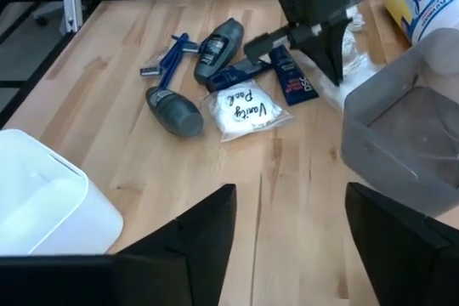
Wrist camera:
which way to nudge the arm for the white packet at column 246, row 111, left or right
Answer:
Left
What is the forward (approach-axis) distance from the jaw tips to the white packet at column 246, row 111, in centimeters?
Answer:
About 24.0 cm
